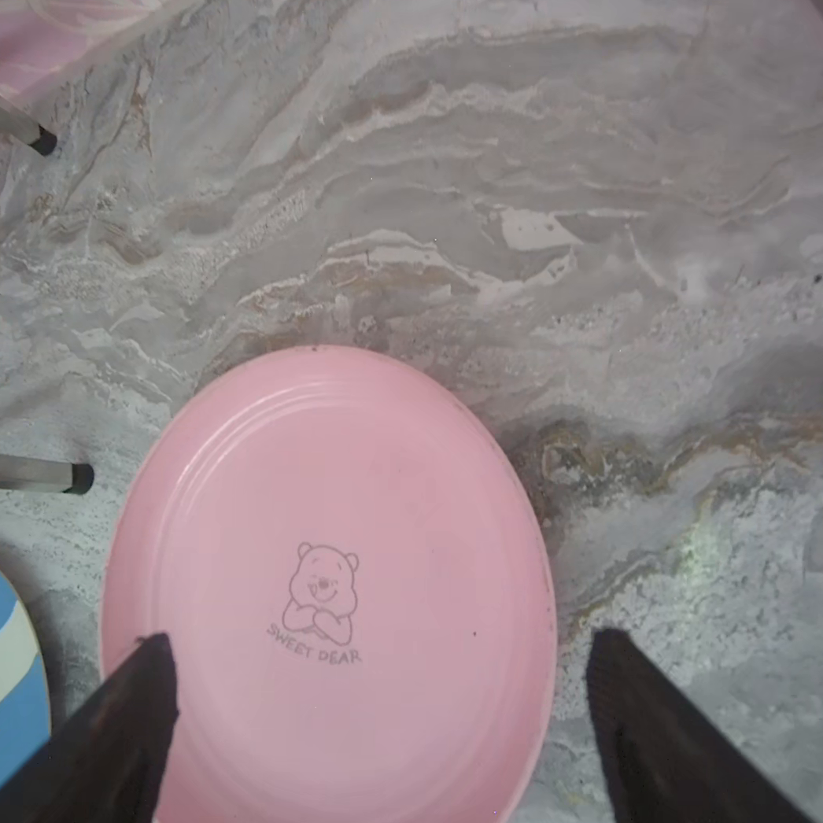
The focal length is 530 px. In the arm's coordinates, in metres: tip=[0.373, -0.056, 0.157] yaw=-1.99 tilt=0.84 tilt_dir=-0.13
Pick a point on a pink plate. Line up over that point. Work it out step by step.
Pink plate: at (322, 511)
Spot straight below the gripper: (475, 596)
Gap right in the image ≈ -0.069 m
Gap up in the image ≈ 0.034 m
Image right, in the arm's axes = (cos(yaw), sin(yaw)) = (cos(-1.99), sin(-1.99)) = (-0.407, -0.913)
Image up, in the arm's axes = (-sin(yaw), cos(yaw)) = (0.913, -0.407)
Move = gap right × image right + gap up × image up = -0.069 × (-0.407, -0.913) + 0.034 × (0.913, -0.407) = (0.059, 0.049) m
New position = tip + move = (0.373, -0.056) + (0.059, 0.049) = (0.432, -0.007) m
Distance to move = √(0.059² + 0.049²) = 0.077 m
Lined up before moving (within 0.02 m)? 0.077 ≥ 0.02, so no
